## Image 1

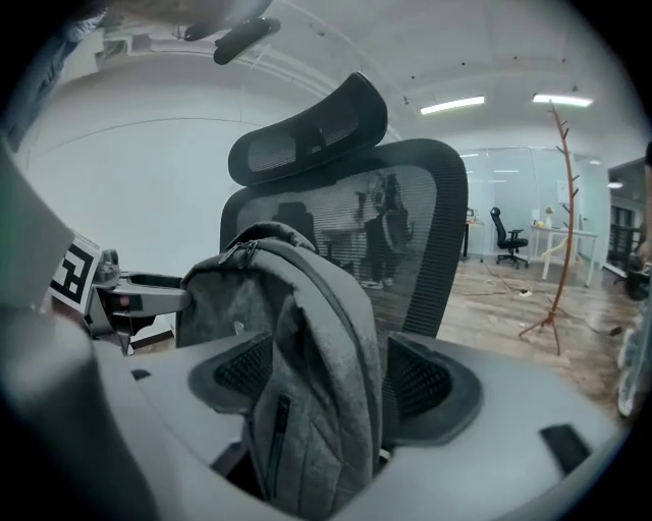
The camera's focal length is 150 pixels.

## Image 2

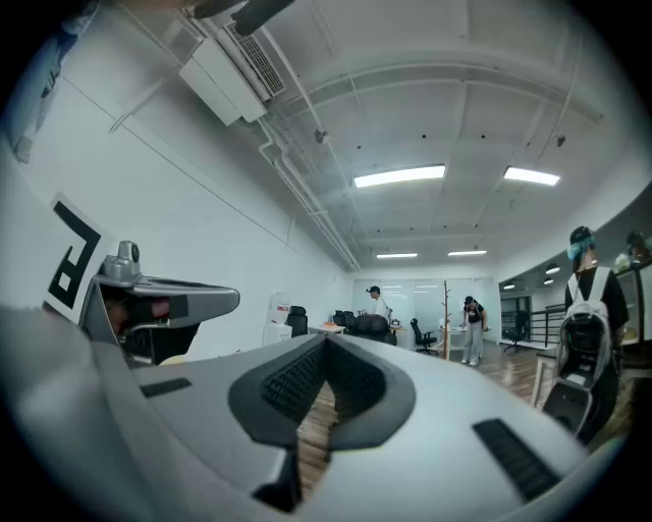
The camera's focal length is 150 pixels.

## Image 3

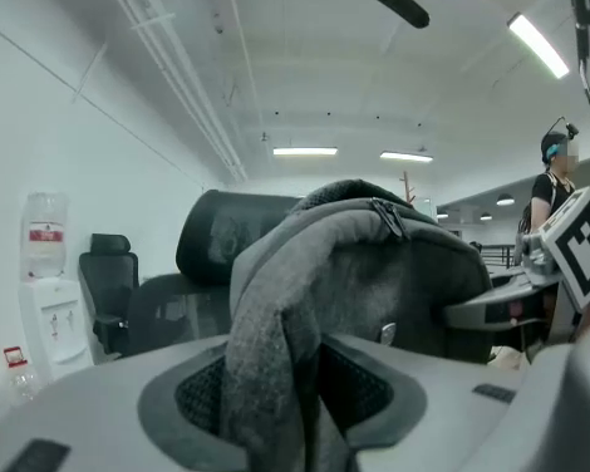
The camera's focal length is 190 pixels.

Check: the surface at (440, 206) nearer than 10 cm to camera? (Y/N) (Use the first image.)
N
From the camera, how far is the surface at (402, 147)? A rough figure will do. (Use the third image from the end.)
Close to 18 cm.
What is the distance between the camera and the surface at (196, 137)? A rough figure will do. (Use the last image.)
272 cm from the camera.
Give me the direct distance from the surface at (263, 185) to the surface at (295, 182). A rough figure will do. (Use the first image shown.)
It's about 9 cm.
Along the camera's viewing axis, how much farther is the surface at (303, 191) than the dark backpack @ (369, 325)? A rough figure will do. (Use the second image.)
82 cm farther.
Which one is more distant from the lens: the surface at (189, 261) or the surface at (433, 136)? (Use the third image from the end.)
The surface at (433, 136) is deeper.
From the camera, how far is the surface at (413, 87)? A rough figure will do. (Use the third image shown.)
Its depth is about 253 cm.
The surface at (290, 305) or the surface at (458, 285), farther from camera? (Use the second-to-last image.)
The surface at (458, 285) sits farther back.
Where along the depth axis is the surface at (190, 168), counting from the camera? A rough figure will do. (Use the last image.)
Roughly 256 cm.
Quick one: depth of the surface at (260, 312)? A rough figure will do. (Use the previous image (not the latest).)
197 cm or so.
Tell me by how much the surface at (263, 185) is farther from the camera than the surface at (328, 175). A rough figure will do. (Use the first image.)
Something like 7 cm.
